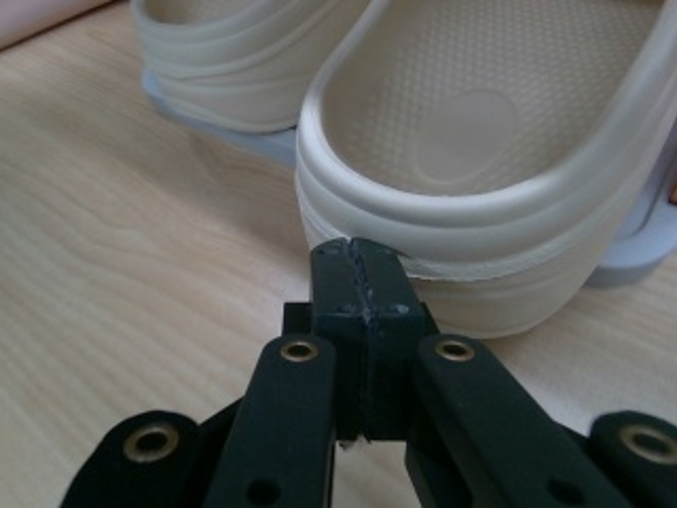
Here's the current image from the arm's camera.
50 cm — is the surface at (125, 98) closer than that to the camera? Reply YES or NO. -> YES
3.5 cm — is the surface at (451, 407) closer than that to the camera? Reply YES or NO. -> NO
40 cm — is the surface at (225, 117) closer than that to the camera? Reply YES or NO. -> YES
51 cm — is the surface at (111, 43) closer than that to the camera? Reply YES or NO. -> YES
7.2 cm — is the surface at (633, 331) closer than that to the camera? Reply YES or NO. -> NO
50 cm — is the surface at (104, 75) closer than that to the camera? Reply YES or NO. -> YES
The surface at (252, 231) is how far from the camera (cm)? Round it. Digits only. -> 18
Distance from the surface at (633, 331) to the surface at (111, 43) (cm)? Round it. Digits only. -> 31
